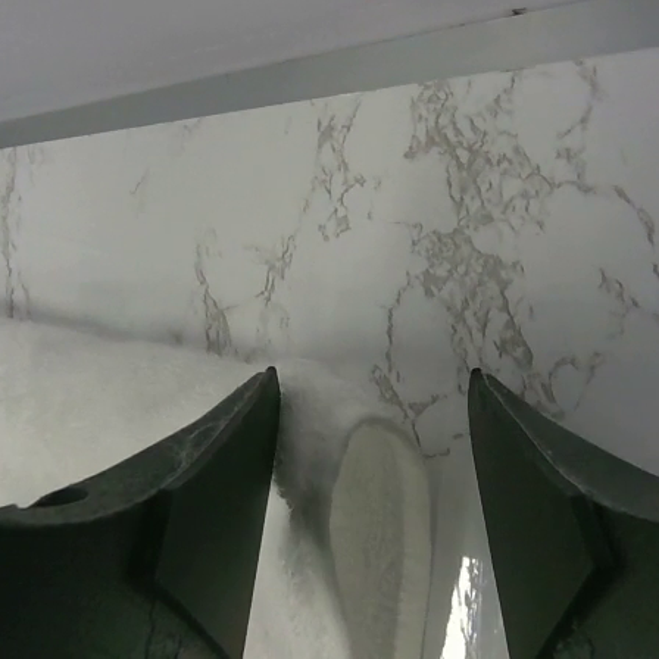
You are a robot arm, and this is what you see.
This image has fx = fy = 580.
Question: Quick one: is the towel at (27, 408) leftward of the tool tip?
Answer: yep

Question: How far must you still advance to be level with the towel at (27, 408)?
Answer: 37 mm

